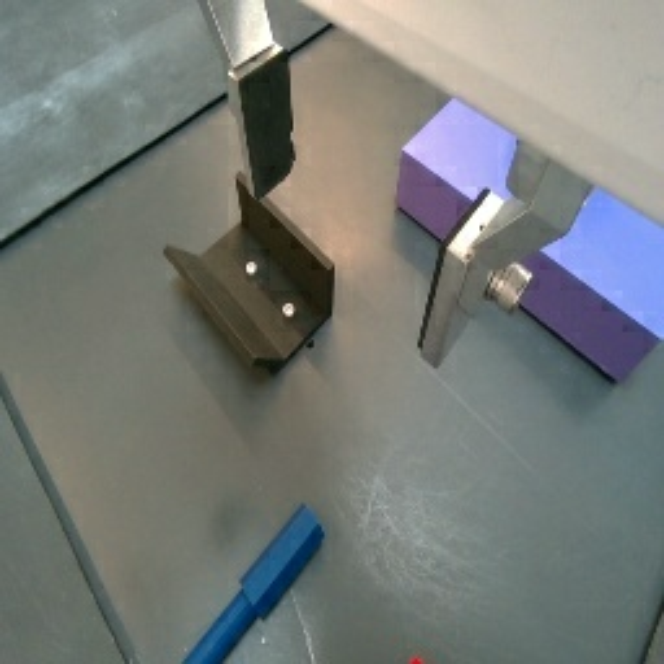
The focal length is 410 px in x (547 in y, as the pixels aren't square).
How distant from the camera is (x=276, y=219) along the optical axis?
342 mm

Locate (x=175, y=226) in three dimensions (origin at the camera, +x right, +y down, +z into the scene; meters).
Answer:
(-0.150, -0.079, 0.404)

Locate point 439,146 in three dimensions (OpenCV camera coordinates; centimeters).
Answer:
(10.7, -12.9, 37.4)

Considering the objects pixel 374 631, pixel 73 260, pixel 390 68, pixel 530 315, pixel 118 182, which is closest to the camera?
pixel 374 631

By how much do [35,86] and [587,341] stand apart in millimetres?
540

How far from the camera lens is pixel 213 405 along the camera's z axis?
321 mm

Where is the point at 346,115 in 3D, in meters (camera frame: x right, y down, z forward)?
(0.026, -0.194, 0.482)

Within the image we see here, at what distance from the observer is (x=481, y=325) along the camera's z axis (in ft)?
1.161

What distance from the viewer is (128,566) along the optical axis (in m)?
0.270

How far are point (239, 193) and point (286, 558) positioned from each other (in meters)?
0.241

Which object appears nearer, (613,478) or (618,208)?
(613,478)

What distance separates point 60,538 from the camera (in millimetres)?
268

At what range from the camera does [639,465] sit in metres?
0.300

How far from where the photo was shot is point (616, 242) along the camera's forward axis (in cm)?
32.3

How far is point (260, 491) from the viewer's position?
29.2 cm

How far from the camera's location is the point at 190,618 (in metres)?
0.257

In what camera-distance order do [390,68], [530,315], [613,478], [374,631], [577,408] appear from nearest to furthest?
[374,631] < [613,478] < [577,408] < [530,315] < [390,68]

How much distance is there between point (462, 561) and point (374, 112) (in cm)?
38.1

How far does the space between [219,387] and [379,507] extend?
0.472 ft

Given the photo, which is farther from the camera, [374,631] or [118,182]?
[118,182]

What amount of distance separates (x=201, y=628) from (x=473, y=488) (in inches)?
7.81

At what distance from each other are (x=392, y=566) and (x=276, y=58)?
0.239 metres

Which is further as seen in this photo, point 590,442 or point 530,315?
point 530,315
